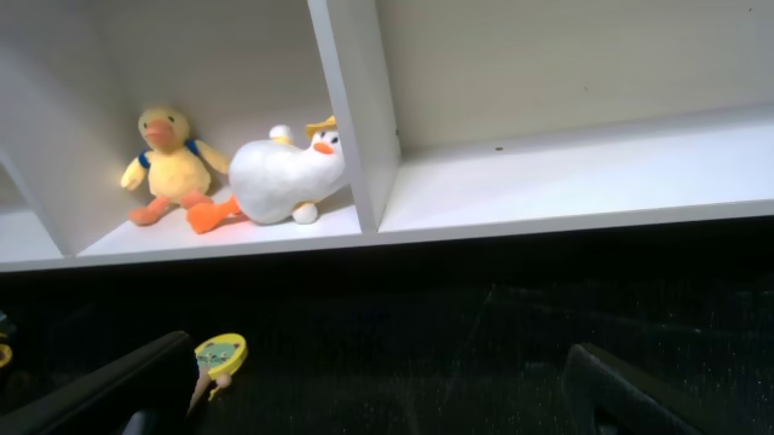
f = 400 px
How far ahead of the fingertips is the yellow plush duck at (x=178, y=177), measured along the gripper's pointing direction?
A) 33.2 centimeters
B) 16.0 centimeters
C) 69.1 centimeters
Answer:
A)
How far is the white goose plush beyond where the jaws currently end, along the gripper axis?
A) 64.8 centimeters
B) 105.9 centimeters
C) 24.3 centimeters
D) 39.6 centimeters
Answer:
C)
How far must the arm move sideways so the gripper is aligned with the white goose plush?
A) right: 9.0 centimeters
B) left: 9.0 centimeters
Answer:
B)
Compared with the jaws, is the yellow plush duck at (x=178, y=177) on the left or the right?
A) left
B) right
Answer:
A)
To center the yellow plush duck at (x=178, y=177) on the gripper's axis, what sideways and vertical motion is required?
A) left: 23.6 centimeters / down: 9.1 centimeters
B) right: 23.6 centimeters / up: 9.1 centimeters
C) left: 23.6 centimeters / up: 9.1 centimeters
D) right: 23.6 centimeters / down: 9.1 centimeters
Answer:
A)
